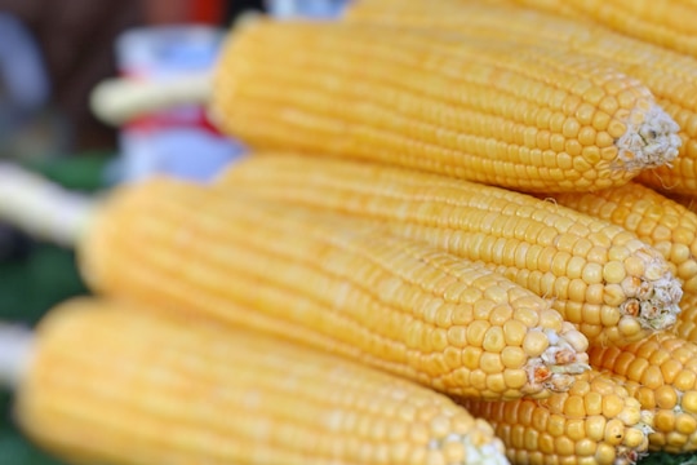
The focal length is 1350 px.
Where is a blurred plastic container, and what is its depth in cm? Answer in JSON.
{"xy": [176, 124], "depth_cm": 71.2}
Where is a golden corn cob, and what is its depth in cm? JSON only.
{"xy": [331, 287], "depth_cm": 44.0}
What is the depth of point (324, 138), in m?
0.49
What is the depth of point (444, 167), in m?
0.45
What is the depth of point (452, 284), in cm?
41.1
